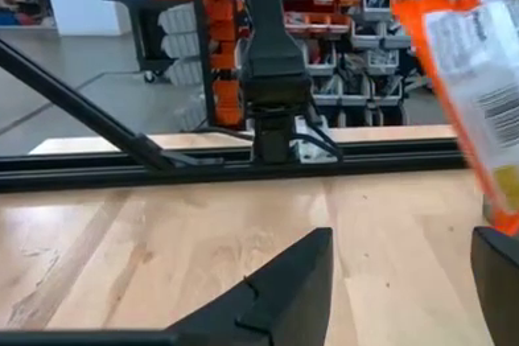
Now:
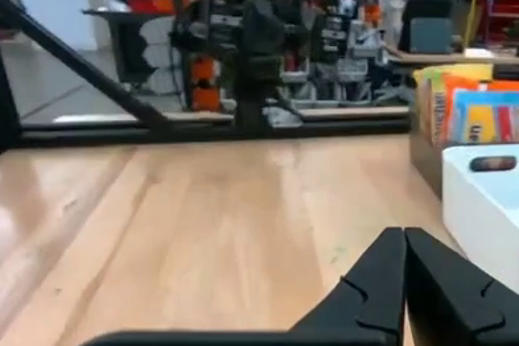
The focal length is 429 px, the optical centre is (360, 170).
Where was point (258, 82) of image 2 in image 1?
[279, 111]
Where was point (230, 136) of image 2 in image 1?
[247, 176]
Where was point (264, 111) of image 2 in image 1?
[291, 143]
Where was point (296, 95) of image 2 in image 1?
[322, 90]
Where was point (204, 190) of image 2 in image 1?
[209, 274]
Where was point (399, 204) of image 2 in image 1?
hidden
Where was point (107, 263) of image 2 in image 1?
out of view
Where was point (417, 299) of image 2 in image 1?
on the gripper
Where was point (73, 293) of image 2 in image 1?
out of view
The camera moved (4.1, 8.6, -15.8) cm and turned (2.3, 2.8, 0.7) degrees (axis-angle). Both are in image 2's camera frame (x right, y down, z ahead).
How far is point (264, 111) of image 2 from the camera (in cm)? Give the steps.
Match in image 1: (291, 143)
Lens distortion: small
Corrected for the turn = (291, 143) rotated by (-2.3, -2.8, -0.7) degrees = (269, 161)
Shift in y = 161 - 111 = 50 px
Pixels from centre = 161 - 170 = -9 px
Depth = (focal length × move down - pixels from centre × move ahead) / shift = (429 × 8.6 - (-9) × (-15.8)) / 50 = (3689.4 - 142.2) / 50 = 3547.2 / 50 = 70.9 cm
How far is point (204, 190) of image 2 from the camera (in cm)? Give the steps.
Match in image 1: (209, 274)
Lens distortion: small
Corrected for the turn = (209, 274) rotated by (-2.3, -2.8, -0.7) degrees = (185, 297)
Shift in y = 297 - 190 = 107 px
Pixels from centre = 297 - 170 = 127 px
Depth = (focal length × move down - pixels from centre × move ahead) / shift = (429 × 8.6 - 127 × (-15.8)) / 107 = (3689.4 - (-2006.6)) / 107 = 5696 / 107 = 53.2 cm
